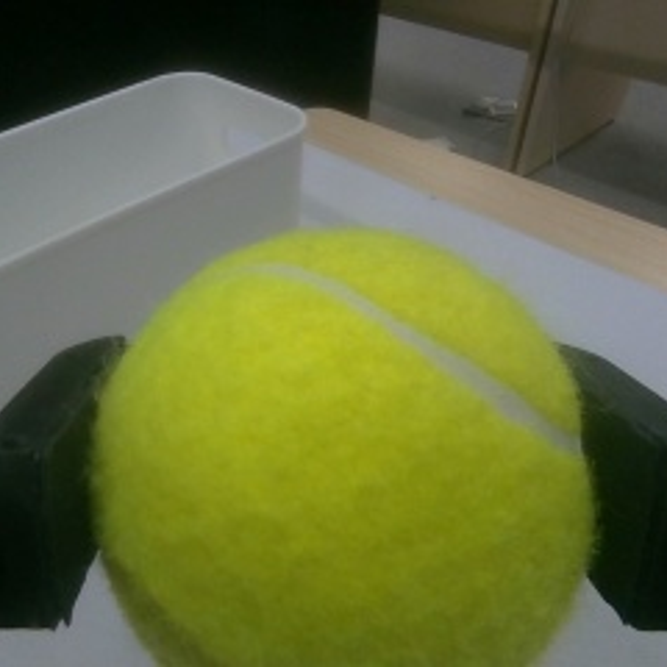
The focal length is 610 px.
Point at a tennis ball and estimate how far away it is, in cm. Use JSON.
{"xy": [340, 476], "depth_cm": 6.1}
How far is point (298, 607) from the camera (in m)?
0.06
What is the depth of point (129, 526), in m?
0.07
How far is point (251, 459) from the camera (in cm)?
6.3
